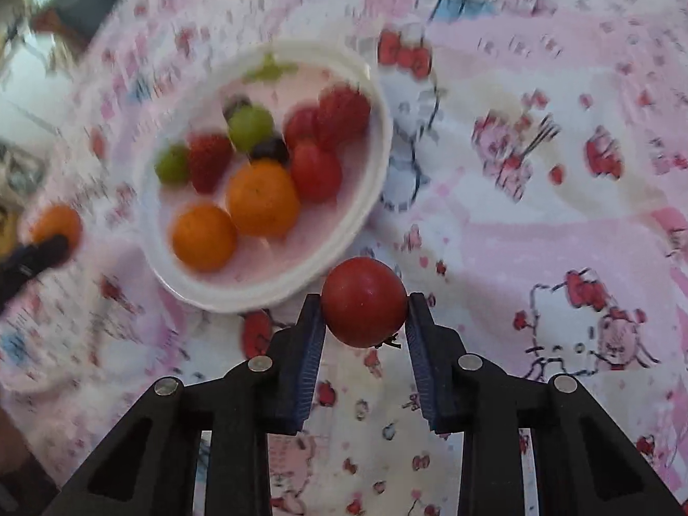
Looking at the red tomato at (362,297), how wide is it in cm?
about 3.1 centimeters

From this vantage point, how far off is the dark fruit at (269,149) in cm?
about 19.4 centimeters

depth check: the plate at (266,271) vs the red tomato at (362,297), which is farther
the plate

What's the straight distance from the plate at (266,271) over to the small orange at (263,203) in cm?
about 4.2 centimeters

